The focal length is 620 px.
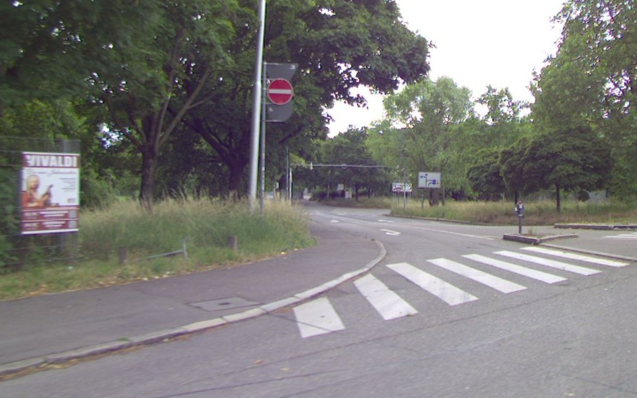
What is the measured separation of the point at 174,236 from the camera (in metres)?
11.3

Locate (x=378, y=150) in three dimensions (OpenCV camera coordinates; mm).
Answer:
(6696, -5131, 67864)

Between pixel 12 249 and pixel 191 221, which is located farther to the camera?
pixel 191 221

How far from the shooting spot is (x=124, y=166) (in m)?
23.6

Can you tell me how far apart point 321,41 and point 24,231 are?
12.9 metres

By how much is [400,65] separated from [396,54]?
51cm

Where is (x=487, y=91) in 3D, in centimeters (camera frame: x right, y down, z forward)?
(1557, -947, 5578)

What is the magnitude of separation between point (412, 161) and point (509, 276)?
6230cm

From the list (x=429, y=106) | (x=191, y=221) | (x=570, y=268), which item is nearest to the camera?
(x=570, y=268)

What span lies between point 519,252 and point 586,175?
850 inches

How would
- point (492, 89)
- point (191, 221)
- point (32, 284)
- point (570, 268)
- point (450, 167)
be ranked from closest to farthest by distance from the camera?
1. point (32, 284)
2. point (570, 268)
3. point (191, 221)
4. point (492, 89)
5. point (450, 167)

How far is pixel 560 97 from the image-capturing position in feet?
116

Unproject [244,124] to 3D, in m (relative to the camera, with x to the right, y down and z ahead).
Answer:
(-2.88, -2.81, 24.22)

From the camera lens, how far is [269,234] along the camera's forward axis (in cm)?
1322

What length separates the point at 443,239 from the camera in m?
18.4

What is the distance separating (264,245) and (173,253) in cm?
229

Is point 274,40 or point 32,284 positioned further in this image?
point 274,40

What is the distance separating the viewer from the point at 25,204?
9.45m

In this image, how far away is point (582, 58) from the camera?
33.3 m

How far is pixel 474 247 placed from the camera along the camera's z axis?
607 inches

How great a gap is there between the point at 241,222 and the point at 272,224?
320 centimetres

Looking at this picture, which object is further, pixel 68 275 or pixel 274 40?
pixel 274 40

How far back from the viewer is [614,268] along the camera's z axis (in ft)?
34.7
